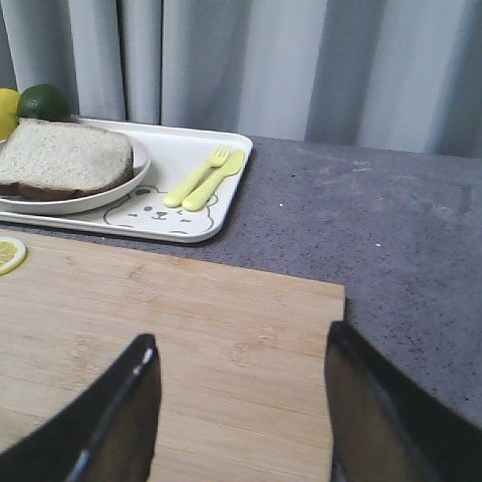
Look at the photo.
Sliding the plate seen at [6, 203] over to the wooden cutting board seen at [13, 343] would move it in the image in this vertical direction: down.
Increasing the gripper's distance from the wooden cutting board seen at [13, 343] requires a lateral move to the right.
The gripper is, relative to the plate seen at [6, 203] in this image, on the right.
